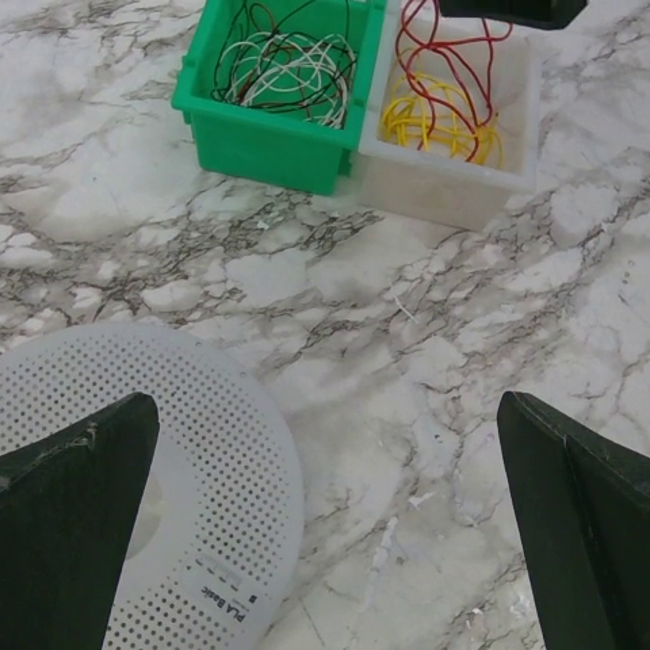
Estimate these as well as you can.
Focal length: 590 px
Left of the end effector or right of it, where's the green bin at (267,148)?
left
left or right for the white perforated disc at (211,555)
left
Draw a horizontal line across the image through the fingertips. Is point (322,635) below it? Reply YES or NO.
YES
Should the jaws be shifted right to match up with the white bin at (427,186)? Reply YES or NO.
YES
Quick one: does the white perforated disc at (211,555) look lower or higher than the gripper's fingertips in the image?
lower
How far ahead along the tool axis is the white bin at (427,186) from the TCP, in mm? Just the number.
263
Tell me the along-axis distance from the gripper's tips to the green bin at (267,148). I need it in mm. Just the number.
274
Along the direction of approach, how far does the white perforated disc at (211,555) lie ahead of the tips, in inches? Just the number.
0.8
